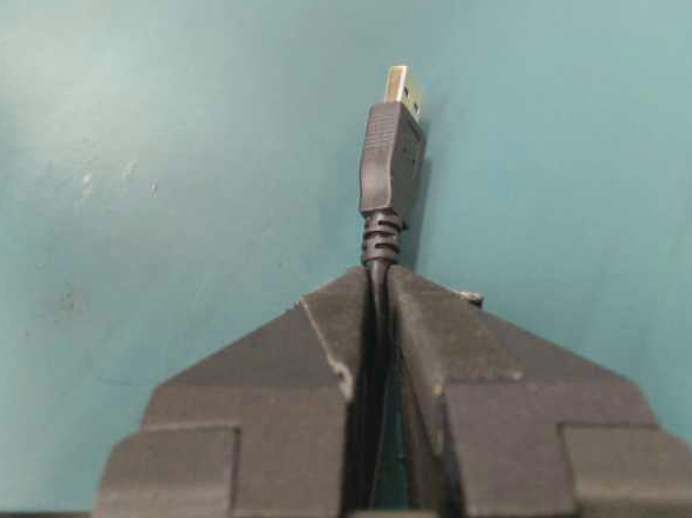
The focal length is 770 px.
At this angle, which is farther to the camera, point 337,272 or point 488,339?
point 337,272

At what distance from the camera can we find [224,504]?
0.077 metres

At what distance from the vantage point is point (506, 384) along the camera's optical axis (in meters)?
0.091

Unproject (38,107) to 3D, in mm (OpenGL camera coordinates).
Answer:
(-66, 32, -164)

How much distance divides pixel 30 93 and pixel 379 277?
0.087 m

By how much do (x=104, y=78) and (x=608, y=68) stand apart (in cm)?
11.8

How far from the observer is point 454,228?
0.164 meters

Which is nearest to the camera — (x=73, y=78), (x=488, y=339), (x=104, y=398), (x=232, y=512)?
(x=232, y=512)

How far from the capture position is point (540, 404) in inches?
3.35

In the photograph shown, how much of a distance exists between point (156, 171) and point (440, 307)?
0.072 metres

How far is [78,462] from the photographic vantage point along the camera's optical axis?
138 mm

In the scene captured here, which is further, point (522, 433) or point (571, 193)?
point (571, 193)

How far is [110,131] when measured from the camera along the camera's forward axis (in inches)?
6.45

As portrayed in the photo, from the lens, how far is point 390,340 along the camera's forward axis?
143 mm

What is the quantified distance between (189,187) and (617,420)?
106mm

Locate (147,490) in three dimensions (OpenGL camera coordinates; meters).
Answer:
(-0.020, -0.023, -0.077)

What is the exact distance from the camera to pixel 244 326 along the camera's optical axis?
15.1 cm

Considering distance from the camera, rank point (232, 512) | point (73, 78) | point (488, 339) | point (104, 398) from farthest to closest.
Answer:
point (73, 78), point (104, 398), point (488, 339), point (232, 512)

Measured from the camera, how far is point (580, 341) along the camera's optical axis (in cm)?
15.8

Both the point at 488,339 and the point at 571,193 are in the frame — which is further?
the point at 571,193

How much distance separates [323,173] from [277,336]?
0.212ft

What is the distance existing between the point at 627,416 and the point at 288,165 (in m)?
0.101

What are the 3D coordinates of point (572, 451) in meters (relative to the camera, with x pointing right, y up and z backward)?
(0.023, -0.020, -0.078)
